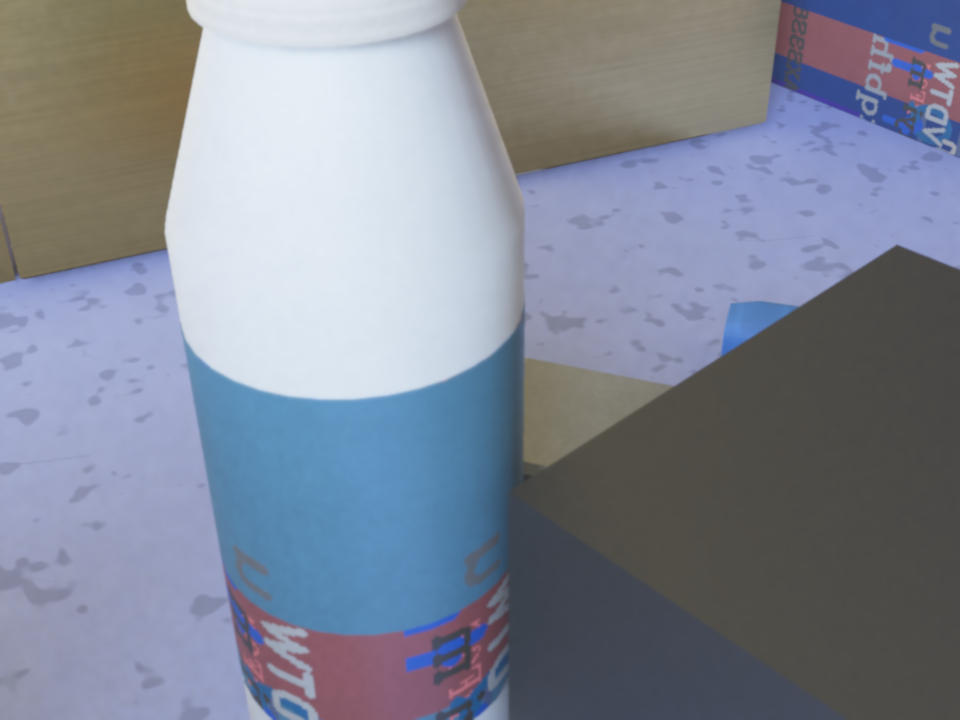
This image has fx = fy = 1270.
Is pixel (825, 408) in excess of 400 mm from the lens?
no
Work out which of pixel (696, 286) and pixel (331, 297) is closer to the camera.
pixel (331, 297)
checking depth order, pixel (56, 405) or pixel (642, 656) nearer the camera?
pixel (642, 656)
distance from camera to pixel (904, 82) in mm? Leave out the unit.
363
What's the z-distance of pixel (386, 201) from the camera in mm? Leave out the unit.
131
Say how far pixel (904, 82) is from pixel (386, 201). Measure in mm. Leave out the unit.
274
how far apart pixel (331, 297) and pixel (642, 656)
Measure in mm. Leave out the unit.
54
